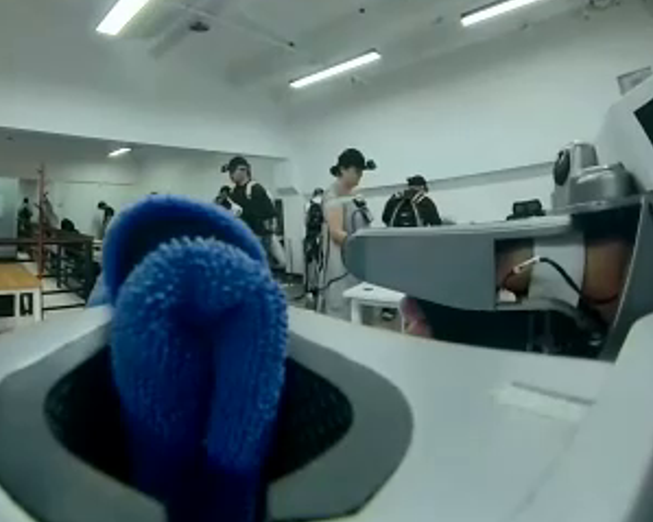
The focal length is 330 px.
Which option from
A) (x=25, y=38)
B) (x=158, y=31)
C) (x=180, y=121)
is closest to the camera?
(x=25, y=38)

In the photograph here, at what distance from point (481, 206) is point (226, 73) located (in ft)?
13.57

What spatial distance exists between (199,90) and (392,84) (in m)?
2.88

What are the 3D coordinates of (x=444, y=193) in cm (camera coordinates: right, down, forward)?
(164.2, -84.1, 476.1)

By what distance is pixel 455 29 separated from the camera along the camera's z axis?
370.5cm

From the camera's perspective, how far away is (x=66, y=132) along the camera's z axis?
2.54 meters

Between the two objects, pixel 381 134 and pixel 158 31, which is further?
pixel 381 134

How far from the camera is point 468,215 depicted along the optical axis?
4.68m

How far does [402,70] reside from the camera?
177.07 inches

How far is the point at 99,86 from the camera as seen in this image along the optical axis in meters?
2.74

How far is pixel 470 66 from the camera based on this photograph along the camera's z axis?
4.06 meters

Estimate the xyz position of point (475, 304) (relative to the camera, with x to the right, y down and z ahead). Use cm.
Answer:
(6.8, 2.2, 16.6)

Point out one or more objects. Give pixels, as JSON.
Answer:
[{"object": "blue cloth", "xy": [197, 398]}]

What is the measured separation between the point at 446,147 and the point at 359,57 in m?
1.86

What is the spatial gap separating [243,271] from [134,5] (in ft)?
8.19

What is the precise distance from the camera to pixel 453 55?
13.491 ft

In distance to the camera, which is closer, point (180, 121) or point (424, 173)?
point (180, 121)

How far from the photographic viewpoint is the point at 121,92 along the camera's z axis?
3.00m
